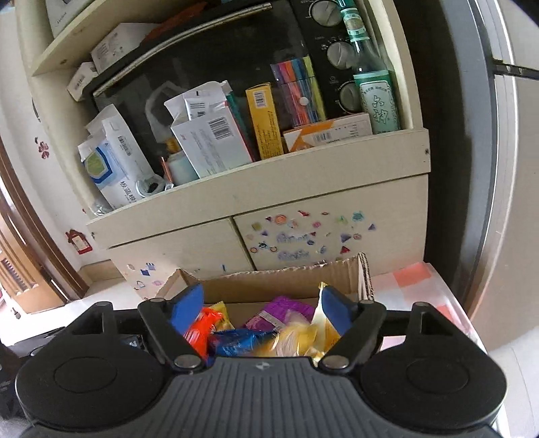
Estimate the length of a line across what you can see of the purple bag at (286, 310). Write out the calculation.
Actual span ≈ 8.0 cm
Endpoints: (247, 321), (309, 305)
Span in the image = √((309 - 247)² + (321 - 305)²) = 64 px
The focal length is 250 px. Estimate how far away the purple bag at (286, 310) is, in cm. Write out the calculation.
Depth = focal length × actual span / span in the image = 250 × 8.0 / 64 = 31.2 cm
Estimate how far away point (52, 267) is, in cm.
102.7
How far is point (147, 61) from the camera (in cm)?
29.1
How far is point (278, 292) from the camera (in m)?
0.36
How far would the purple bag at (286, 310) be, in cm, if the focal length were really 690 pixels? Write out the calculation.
Depth = focal length × actual span / span in the image = 690 × 8.0 / 64 = 86.2 cm
